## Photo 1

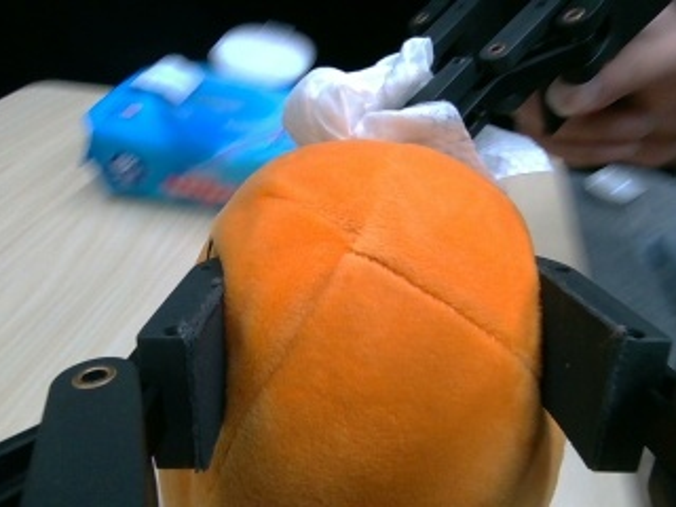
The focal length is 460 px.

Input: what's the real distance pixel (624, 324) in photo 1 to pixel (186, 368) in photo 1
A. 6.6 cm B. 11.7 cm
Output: A.
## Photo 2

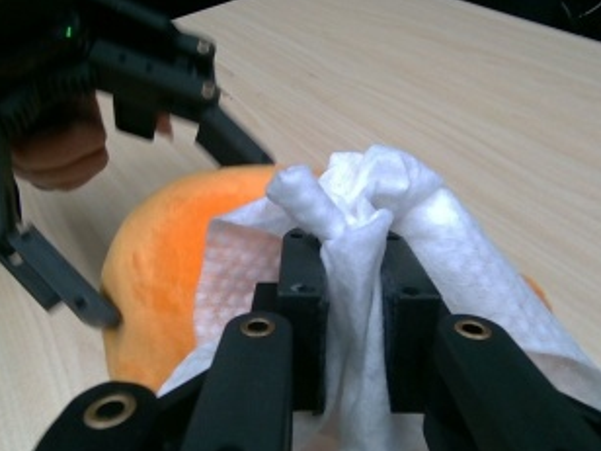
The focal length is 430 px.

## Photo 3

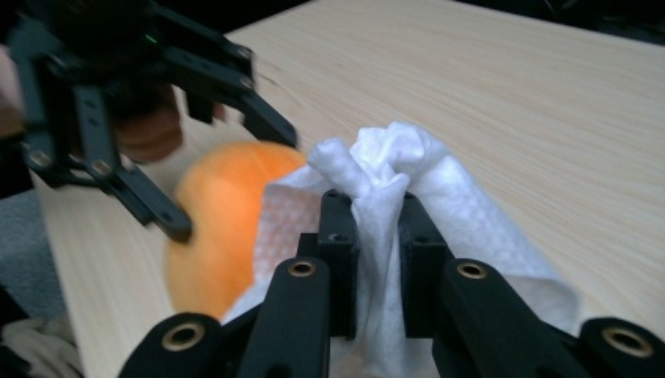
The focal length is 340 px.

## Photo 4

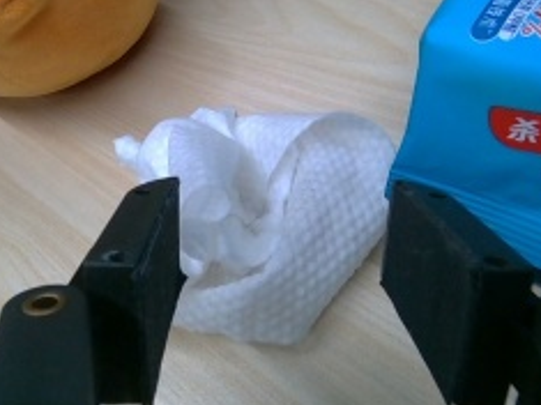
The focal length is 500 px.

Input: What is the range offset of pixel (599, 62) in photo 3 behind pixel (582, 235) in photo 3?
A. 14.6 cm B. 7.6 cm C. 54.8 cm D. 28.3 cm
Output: A.
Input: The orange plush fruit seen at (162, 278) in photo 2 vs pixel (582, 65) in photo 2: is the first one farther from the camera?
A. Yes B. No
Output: B.
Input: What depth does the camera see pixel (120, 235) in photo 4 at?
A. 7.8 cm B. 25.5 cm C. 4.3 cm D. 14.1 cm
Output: A.
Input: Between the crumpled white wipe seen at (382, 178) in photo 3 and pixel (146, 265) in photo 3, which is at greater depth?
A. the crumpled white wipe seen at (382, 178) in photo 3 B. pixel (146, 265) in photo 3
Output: B.
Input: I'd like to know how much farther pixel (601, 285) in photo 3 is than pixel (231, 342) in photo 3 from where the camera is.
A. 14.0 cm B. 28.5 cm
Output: A.
